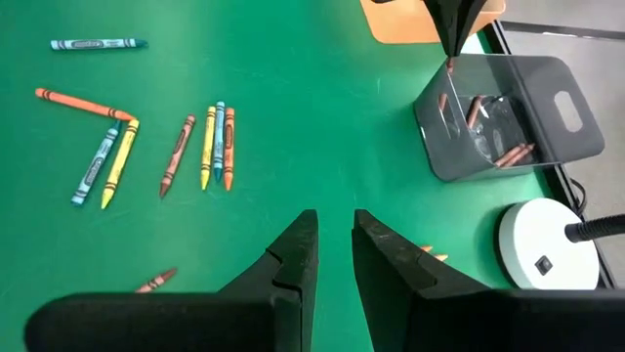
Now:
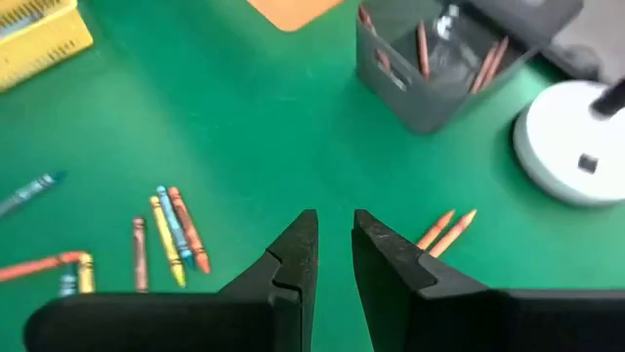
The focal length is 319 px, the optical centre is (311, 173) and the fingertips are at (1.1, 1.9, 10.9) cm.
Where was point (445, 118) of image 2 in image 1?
[464, 176]
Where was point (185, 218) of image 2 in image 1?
[230, 137]
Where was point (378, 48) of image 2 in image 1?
[445, 93]
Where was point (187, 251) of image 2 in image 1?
[219, 164]
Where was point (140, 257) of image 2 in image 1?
[179, 147]
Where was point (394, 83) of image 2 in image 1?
[444, 125]
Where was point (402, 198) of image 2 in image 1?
[399, 219]
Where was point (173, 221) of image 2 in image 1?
[219, 134]
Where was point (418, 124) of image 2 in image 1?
[441, 168]
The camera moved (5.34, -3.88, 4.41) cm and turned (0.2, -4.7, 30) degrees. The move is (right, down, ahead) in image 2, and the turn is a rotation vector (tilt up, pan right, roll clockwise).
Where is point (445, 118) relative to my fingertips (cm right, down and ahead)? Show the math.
In image 1: (464, 176)
Lens distortion: small
Corrected for the turn = (464, 176) rotated by (-0.2, 4.7, -30) degrees = (476, 90)
Parallax in x = 476 - 445 = 31 px
Pixels from centre = 476 - 311 = 165 px
Depth = (focal length * move right - pixels from centre * move ahead) / parallax = (319 * 5.34 - 165 * 4.41) / 31 = (1703.46 - 727.65) / 31 = 975.81 / 31 = 31.5 cm
Right of the camera ~ 13.4 cm
Down from the camera ~ -5.4 cm
From the fingertips = (right, down, depth) - fingertips = (13.4, -5.4, 31.5) - (1.1, 1.9, 10.9) = (12.3, -7.3, 20.6) cm
Between the fingers? no
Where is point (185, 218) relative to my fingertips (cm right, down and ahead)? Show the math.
In image 1: (230, 137)
Lens distortion: small
Corrected for the turn = (230, 137) rotated by (-0.2, 4.7, -30) degrees = (250, 177)
Parallax in x = 250 - 185 = 65 px
Pixels from centre = 250 - 311 = -61 px
Depth = (focal length * move right - pixels from centre * move ahead) / parallax = (319 * 5.34 - (-61) * 4.41) / 65 = (1703.46 - (-269.01)) / 65 = 1972.47 / 65 = 30.3 cm
Right of the camera = (x - centre x) * depth / focal length = (185 - 311) * 30.3 / 319 = -12.0 cm
Down from the camera = (y - centre y) * depth / focal length = (218 - 173) * 30.3 / 319 = 4.3 cm
From the fingertips = (right, down, depth) - fingertips = (-12.0, 4.3, 30.3) - (1.1, 1.9, 10.9) = (-13.1, 2.4, 19.4) cm
Between the fingers? no
